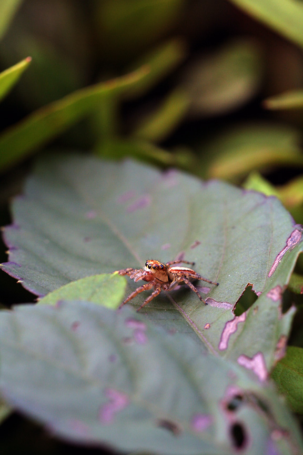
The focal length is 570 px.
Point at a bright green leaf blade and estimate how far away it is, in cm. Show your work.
Pixel: (90, 291)
Opposite edges: (40, 299), (124, 287)
Apparent size = √((124 − 40)² + (299 − 287)²) = 85 px
Physical size ≈ 1.0 cm
Depth = focal length × physical size / apparent size = 570 × 1.0 / 85 = 6.7 cm
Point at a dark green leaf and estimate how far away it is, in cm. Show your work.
Pixel: (224, 78)
Opposite edges: (191, 106), (259, 50)
Apparent size = √((259 − 191)² + (106 − 50)²) = 88 px
Physical size ≈ 2.0 cm
Depth = focal length × physical size / apparent size = 570 × 2.0 / 88 = 13.0 cm
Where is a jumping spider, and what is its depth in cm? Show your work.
Pixel: (162, 278)
Opposite edges: (119, 274), (218, 283)
Apparent size = √((218 − 119)² + (283 − 274)²) = 99 px
Physical size ≈ 1.5 cm
Depth = focal length × physical size / apparent size = 570 × 1.5 / 99 = 8.6 cm
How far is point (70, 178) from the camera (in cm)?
10.7
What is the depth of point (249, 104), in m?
0.132
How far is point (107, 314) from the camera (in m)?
0.062
